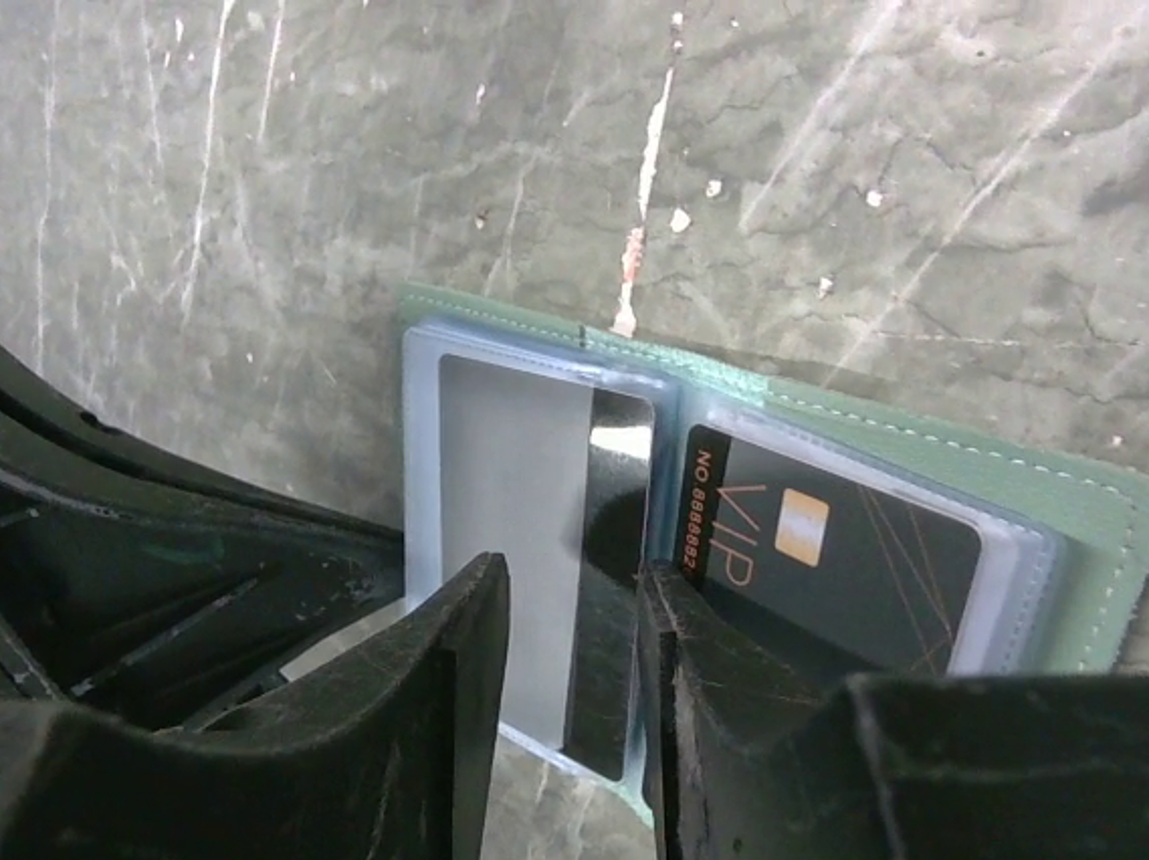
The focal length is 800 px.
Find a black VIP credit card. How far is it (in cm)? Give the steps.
Pixel: (845, 576)
Edges: (679, 522), (960, 624)
Apparent size = √((960 - 679)² + (624 - 522)²) = 299 px
Physical size ≈ 5.0 cm
Distance from the camera = focal length · physical size / apparent size = 800 · 5.0 / 299 = 13.4 cm
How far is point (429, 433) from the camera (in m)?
0.186
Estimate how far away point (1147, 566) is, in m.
0.106
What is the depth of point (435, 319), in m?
0.193
